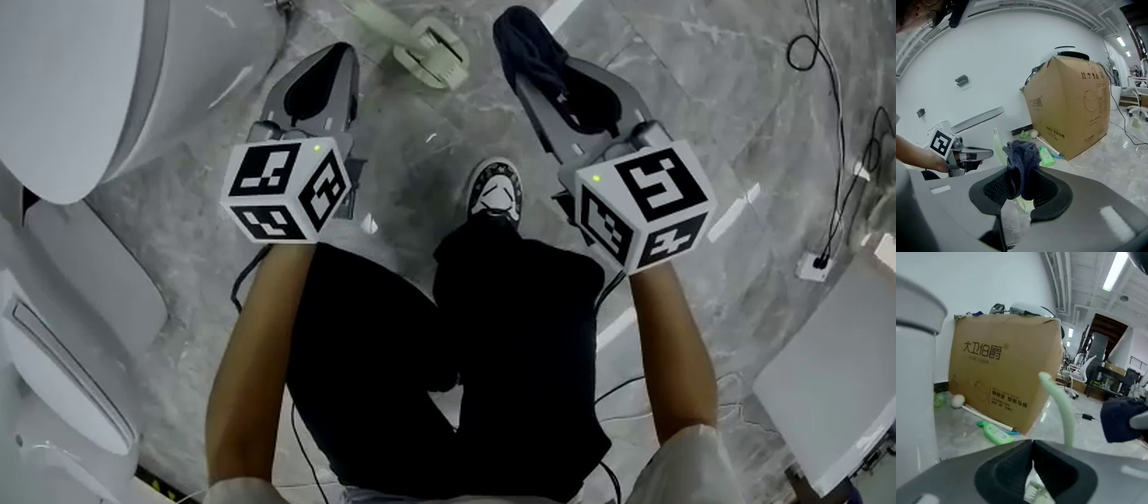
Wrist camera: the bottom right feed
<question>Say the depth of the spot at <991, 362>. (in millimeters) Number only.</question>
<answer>572</answer>
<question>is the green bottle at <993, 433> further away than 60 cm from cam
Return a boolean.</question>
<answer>false</answer>
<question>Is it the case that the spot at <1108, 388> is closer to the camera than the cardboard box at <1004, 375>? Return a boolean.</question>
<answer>false</answer>
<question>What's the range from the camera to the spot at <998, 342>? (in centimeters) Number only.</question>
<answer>54.5</answer>
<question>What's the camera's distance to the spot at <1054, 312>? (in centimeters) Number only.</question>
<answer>322.8</answer>
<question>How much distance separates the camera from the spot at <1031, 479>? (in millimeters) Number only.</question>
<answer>267</answer>
